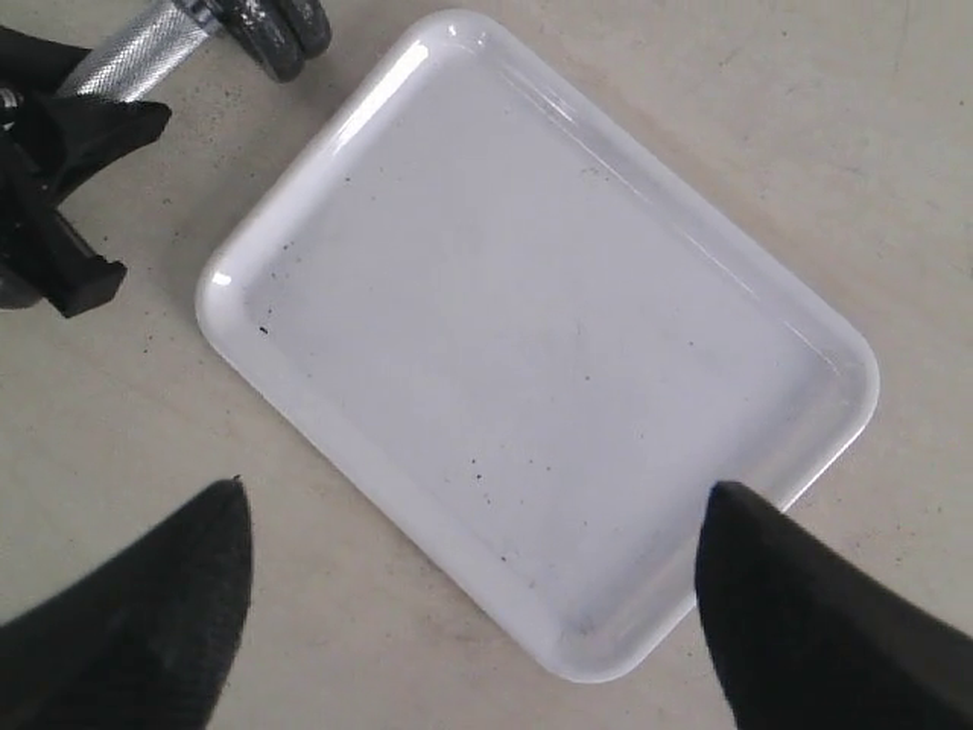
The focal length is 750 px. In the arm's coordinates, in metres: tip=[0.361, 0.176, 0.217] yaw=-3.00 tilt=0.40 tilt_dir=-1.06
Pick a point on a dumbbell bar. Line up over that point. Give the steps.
Dumbbell bar: at (282, 34)
Where the gripper would land: (544, 413)
Offset right in the image ≈ -0.100 m
Offset up in the image ≈ 0.145 m
Image right, in the arm's axes = (cos(yaw), sin(yaw)) = (cos(-3.00), sin(-3.00)) = (-0.990, -0.141)
Image up, in the arm's axes = (-sin(yaw), cos(yaw)) = (0.141, -0.990)
Move = offset right × image right + offset up × image up = -0.100 × (-0.990, -0.141) + 0.145 × (0.141, -0.990) = (0.119, -0.129) m
New position = tip + move = (0.361, 0.176) + (0.119, -0.129) = (0.480, 0.047) m
Distance to move = √(0.119² + (-0.129)²) = 0.176 m
Lined up before moving (within 0.02 m)? 0.176 ≥ 0.02, so no
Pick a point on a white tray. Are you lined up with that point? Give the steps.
White tray: at (532, 342)
Where the gripper would land: (544, 413)
Offset right in the image ≈ -0.007 m
Offset up in the image ≈ 0.031 m
Image right, in the arm's axes = (cos(yaw), sin(yaw)) = (cos(-3.00), sin(-3.00)) = (-0.990, -0.141)
Image up, in the arm's axes = (-sin(yaw), cos(yaw)) = (0.141, -0.990)
Move = offset right × image right + offset up × image up = -0.007 × (-0.990, -0.141) + 0.031 × (0.141, -0.990) = (0.011, -0.030) m
New position = tip + move = (0.361, 0.176) + (0.011, -0.030) = (0.372, 0.146) m
Distance to move = √(0.011² + (-0.030)²) = 0.032 m
Lined up (within 0.02 m)? 0.032 ≥ 0.02, so no
